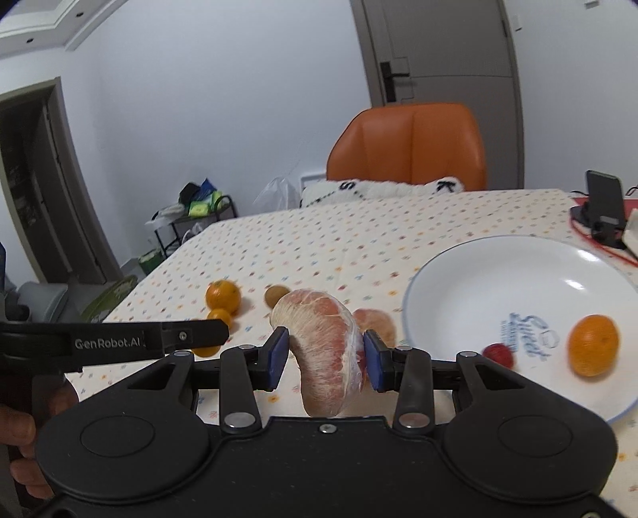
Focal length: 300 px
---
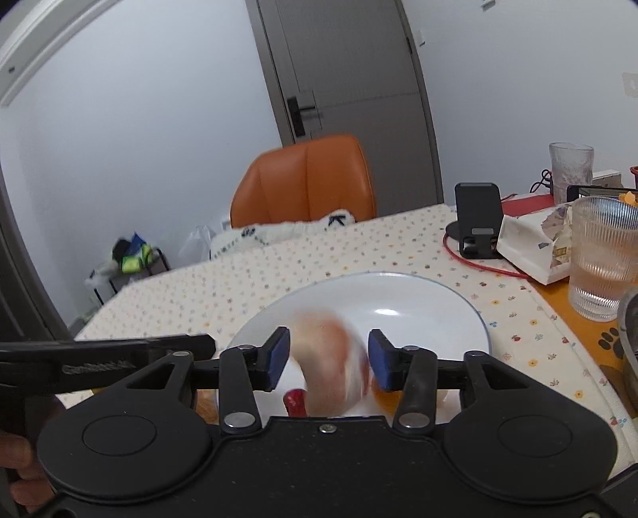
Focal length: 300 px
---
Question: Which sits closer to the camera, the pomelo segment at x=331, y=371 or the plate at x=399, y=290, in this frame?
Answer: the pomelo segment

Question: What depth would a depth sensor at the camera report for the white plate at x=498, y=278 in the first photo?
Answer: 240 mm

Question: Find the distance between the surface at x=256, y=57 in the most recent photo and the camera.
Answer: 1365 mm

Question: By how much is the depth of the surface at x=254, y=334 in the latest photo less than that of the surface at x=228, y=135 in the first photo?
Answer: 1444 mm

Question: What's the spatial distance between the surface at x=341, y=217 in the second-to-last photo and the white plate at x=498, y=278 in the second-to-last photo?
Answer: 288 mm

